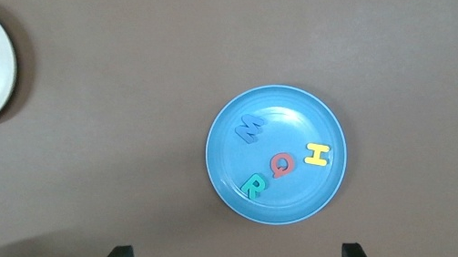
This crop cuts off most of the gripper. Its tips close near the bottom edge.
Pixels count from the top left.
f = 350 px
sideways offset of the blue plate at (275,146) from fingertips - 0.033m right.
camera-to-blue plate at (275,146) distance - 0.513m.
